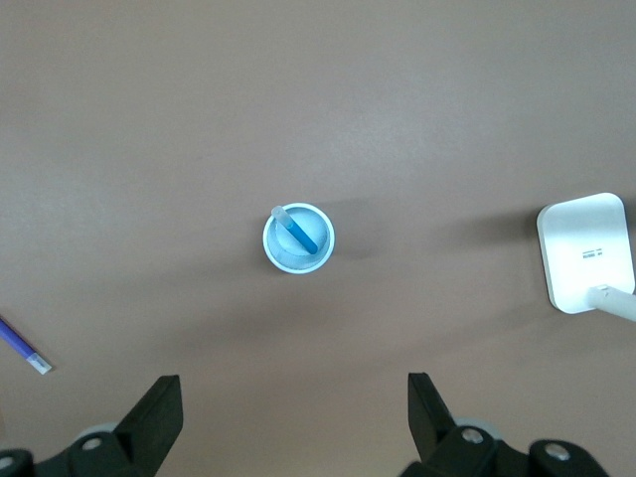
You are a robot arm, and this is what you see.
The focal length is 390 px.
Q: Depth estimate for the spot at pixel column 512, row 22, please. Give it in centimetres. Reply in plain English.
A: The camera sees the spot at pixel column 512, row 22 at a depth of 53.5 cm.
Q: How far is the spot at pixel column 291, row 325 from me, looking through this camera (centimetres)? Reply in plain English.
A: Seen from the camera, the spot at pixel column 291, row 325 lies at a depth of 60.0 cm.
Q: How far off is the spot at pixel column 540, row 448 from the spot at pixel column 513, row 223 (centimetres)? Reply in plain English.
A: As the crow flies, the spot at pixel column 513, row 223 to the spot at pixel column 540, row 448 is 53.4 cm.
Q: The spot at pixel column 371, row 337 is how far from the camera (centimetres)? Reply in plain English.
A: The depth of the spot at pixel column 371, row 337 is 59.9 cm.
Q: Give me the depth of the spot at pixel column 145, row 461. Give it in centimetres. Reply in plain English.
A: In camera coordinates, the spot at pixel column 145, row 461 has a depth of 11.9 cm.
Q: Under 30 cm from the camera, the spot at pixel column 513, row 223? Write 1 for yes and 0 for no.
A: 0
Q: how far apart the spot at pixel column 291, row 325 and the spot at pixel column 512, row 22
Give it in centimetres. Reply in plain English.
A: Measured point to point, the spot at pixel column 291, row 325 and the spot at pixel column 512, row 22 are 54.4 cm apart.
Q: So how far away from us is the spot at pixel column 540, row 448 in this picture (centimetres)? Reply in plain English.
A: From the look of it, the spot at pixel column 540, row 448 is 9.7 cm from the camera.
